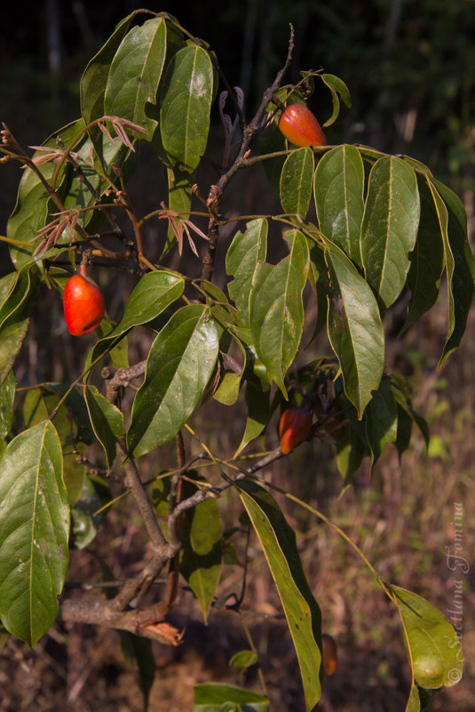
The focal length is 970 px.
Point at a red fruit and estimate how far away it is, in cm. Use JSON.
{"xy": [83, 305], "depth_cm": 40.9}
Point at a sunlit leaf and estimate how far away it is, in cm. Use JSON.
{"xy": [173, 379], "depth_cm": 39.7}
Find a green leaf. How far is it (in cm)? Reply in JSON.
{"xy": [354, 329], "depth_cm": 38.4}
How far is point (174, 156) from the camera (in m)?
0.421
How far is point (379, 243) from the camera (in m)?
0.397
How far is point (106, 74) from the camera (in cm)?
41.9
